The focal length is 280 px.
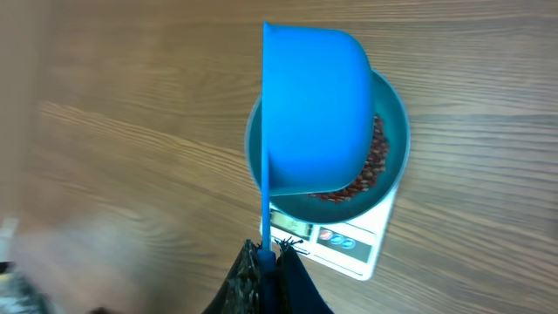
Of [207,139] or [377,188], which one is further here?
[207,139]

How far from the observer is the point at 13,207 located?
2.432ft

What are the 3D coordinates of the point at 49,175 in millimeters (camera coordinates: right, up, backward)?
(-556, -49, -685)

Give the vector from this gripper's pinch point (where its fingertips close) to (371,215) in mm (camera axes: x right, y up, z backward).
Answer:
(111, -34, -233)

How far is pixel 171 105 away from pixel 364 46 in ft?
1.142

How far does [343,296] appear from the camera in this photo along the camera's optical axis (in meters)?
0.356

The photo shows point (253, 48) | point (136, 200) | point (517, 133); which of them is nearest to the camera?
point (517, 133)

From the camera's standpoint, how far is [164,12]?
1.822 feet

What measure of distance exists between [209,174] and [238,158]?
0.062 meters

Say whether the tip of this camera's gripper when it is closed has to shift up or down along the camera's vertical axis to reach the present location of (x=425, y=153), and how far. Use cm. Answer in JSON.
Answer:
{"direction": "up", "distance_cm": 3.7}

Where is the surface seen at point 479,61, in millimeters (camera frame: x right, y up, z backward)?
(228, 106, -316)

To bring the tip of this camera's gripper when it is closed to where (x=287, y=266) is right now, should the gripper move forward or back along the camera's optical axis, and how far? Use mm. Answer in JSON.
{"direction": "back", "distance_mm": 21}

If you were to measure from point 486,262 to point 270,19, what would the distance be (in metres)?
0.427

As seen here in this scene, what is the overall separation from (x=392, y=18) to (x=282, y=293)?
1.282ft

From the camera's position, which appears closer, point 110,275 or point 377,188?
point 377,188

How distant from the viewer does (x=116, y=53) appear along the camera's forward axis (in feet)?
2.003

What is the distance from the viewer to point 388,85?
0.256 meters

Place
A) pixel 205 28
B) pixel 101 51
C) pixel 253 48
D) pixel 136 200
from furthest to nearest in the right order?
pixel 101 51, pixel 136 200, pixel 205 28, pixel 253 48

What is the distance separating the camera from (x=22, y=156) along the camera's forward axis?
2.453 feet

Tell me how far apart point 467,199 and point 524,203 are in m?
0.049

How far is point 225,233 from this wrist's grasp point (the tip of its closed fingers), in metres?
0.366

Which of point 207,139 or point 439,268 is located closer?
point 439,268

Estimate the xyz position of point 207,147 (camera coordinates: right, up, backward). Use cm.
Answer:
(-11.5, 1.3, -47.3)

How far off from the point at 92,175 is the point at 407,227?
0.618 metres

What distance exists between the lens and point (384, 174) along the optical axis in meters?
0.298

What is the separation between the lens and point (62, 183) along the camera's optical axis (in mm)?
655

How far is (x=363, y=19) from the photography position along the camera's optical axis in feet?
1.244
